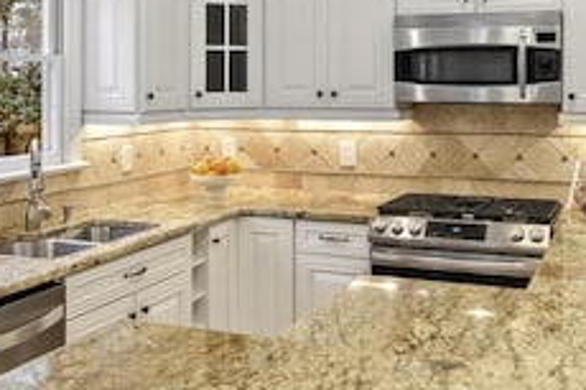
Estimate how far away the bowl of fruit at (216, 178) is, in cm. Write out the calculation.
Edges: (190, 169), (241, 169)
Physical span ≈ 24.9 cm
Span in pixels = 241 − 190 = 51 px
Focal length ≈ 850 px
Depth = focal length × physical span ÷ span in pixels = 850 × 24.9 ÷ 51 = 415.0 cm
